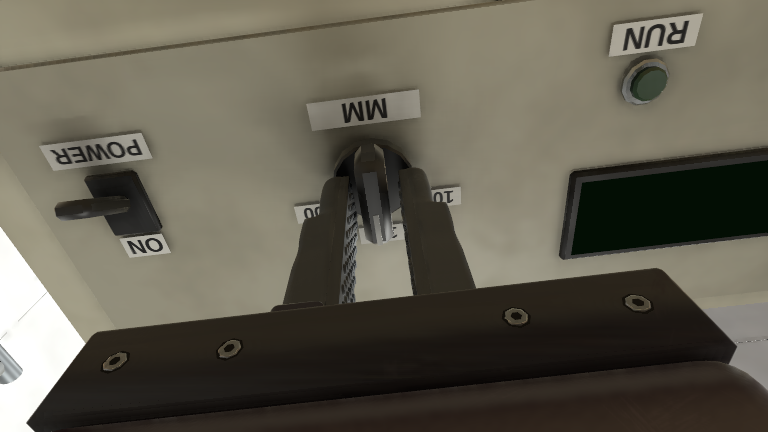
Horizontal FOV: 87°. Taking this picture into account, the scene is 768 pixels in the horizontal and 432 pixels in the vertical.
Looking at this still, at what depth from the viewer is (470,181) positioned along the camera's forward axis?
180 millimetres

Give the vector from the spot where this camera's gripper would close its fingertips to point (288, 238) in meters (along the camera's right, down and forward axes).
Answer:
(-0.042, 0.019, 0.028)

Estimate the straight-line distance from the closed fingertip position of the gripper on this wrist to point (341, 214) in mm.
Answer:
33

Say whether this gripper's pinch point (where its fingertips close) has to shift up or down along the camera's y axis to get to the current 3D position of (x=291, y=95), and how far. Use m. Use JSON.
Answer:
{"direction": "up", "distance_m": 0.038}

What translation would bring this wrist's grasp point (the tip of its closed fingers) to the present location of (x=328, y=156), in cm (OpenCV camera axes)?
(-2.1, -1.6, 0.7)

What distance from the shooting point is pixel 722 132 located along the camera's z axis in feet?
0.565

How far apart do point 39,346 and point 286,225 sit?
3.067 metres

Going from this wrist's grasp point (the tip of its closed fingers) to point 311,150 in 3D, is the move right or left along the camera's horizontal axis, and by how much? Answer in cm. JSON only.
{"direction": "left", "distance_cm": 2.7}

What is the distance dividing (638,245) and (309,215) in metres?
0.158

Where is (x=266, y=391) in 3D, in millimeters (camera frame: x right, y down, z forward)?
(-18, 27, 63)

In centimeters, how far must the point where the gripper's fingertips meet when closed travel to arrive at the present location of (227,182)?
6.6

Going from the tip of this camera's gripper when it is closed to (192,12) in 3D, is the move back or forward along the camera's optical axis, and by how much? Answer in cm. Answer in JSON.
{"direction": "back", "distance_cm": 2.1}

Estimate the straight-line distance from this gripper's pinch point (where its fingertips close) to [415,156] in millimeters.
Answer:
25

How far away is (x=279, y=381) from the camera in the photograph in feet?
0.212

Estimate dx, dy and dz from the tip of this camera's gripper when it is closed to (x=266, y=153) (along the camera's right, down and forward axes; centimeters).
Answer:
(-4.6, -1.7, 0.6)

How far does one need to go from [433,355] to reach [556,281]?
0.094ft

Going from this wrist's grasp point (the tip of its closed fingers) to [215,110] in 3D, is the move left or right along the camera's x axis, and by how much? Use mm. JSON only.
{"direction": "left", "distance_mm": 63}

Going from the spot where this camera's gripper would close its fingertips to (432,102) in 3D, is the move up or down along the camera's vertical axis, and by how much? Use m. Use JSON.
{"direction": "up", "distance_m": 0.036}

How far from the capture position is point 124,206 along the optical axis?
6.57 inches

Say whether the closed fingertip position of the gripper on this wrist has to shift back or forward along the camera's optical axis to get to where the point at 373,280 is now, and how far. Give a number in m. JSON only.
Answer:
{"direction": "forward", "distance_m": 0.043}
